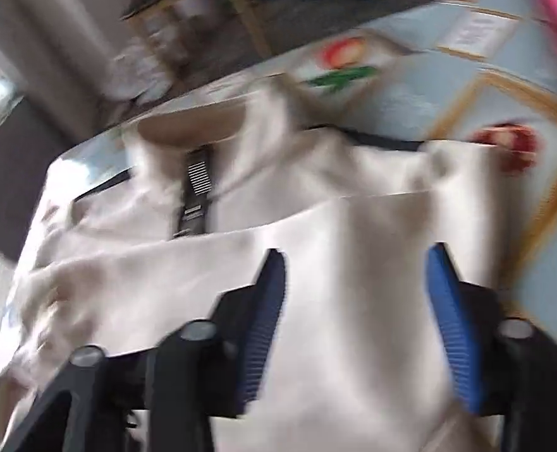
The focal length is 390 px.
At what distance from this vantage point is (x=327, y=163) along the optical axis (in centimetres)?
29.7

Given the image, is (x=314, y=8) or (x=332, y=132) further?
(x=314, y=8)

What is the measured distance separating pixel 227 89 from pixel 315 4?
1243 millimetres

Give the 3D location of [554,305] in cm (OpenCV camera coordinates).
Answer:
(14.1, 4.9, 16.5)

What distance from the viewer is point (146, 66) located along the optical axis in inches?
56.72

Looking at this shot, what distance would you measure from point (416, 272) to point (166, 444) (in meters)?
0.184

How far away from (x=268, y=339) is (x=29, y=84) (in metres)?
1.612

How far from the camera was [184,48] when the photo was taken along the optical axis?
5.019 ft

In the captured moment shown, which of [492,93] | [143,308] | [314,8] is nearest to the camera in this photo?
[492,93]

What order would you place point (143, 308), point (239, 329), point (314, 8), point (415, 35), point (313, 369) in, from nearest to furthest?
1. point (239, 329)
2. point (313, 369)
3. point (143, 308)
4. point (415, 35)
5. point (314, 8)

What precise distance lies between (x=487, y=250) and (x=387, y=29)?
29.0 cm

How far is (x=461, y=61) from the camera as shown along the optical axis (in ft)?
0.938

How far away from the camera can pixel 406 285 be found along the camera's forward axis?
209 mm

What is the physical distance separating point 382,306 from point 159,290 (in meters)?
0.182

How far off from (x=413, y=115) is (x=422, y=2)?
1174 mm

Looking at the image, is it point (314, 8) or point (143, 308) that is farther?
point (314, 8)

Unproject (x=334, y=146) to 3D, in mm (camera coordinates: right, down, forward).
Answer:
(44, -64, 303)

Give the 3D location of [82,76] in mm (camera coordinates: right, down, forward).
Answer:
(-959, -645, 1575)

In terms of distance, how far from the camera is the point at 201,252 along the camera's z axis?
0.294 m

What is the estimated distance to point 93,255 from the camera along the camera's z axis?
0.348m

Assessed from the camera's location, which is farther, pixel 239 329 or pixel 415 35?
pixel 415 35

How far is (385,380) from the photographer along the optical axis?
189mm

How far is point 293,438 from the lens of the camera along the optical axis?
19.4 centimetres
